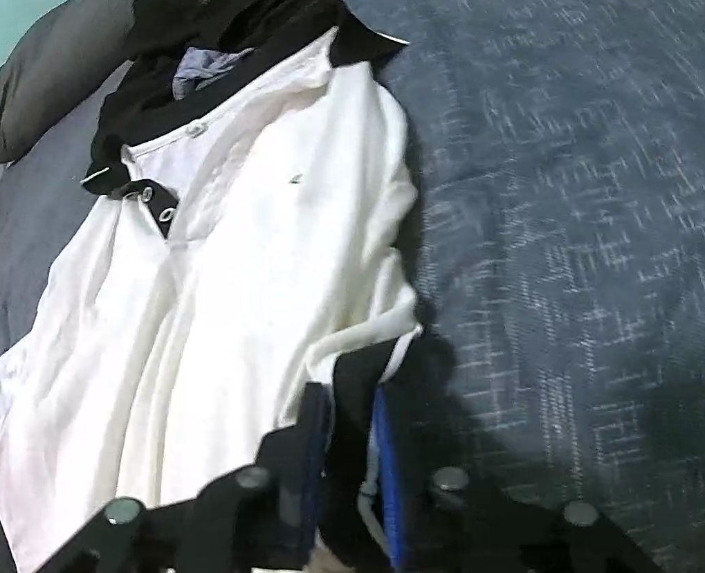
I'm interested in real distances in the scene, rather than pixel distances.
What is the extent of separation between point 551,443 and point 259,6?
465 millimetres

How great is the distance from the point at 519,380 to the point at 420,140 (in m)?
0.138

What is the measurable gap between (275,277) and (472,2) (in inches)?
10.34

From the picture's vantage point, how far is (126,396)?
191 millimetres

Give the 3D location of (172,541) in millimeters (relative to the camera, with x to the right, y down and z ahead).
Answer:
(-32, 45, 60)

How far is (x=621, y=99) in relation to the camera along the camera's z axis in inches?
6.32

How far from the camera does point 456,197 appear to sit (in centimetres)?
18.6

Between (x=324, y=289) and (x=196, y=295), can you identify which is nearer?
(x=324, y=289)

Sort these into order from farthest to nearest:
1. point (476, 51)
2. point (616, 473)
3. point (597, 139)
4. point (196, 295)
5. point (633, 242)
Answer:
point (476, 51)
point (196, 295)
point (597, 139)
point (633, 242)
point (616, 473)

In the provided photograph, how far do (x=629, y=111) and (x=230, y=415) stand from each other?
22.1 cm

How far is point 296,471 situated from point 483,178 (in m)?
0.152

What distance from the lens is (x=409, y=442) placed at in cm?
9.0

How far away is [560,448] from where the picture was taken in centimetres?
11.9

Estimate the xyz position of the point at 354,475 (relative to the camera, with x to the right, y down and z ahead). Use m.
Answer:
(0.001, 0.055, 0.116)

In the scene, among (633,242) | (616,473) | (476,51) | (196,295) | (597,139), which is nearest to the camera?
(616,473)

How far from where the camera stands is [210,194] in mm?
242

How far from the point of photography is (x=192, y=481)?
5.90 inches

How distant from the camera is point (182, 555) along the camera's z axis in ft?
0.174

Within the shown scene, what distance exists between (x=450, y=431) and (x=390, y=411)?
0.050 meters

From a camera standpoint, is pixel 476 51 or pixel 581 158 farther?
pixel 476 51

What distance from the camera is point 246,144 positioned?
0.249 metres

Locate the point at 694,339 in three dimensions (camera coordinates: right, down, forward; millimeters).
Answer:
(115, 18, 108)

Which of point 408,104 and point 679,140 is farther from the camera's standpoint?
point 408,104
